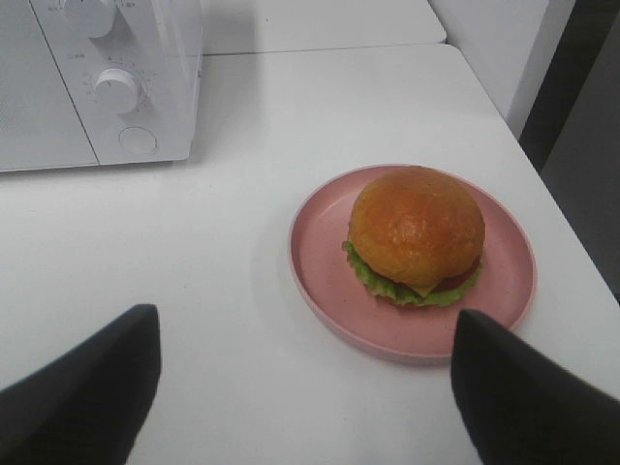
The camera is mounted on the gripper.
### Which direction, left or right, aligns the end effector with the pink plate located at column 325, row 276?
right

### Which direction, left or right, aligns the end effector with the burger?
right

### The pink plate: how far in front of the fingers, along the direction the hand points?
roughly 25.8cm

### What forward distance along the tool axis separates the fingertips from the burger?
roughly 19.2cm

